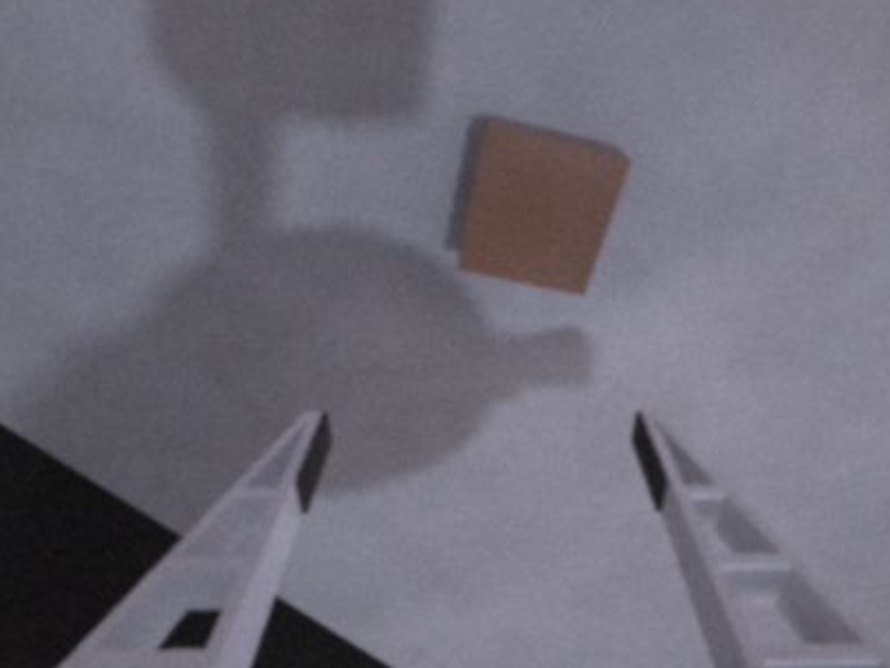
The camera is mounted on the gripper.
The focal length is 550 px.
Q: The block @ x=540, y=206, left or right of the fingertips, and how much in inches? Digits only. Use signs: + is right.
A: +0.5
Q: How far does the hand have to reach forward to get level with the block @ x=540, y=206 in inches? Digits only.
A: 1.1
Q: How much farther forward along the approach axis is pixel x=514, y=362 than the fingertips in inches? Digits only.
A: 1.7
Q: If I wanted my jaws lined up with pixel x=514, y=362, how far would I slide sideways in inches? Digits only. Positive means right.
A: +0.4
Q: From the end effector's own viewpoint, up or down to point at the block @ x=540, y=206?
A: up
